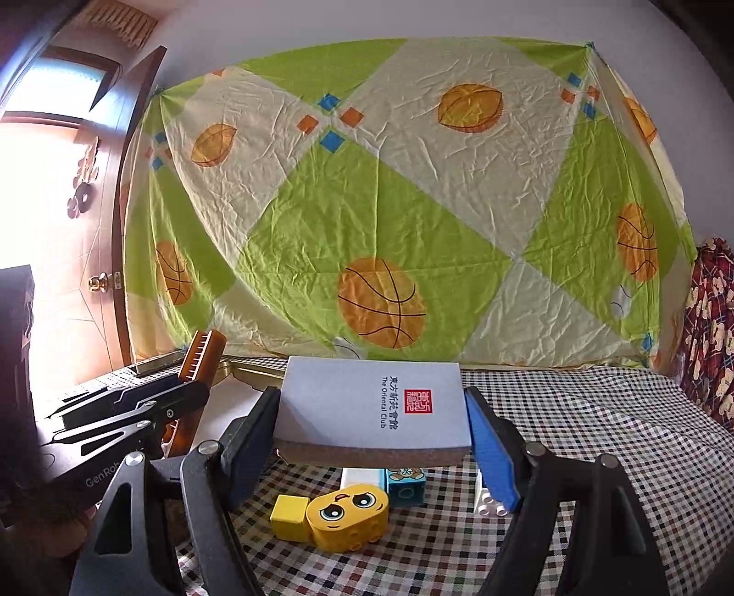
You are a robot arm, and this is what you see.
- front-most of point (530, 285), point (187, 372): point (187, 372)
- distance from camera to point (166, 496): 56 millimeters
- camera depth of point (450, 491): 211 millimeters
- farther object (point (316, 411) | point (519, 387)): point (519, 387)
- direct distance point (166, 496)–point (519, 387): 466 millimeters
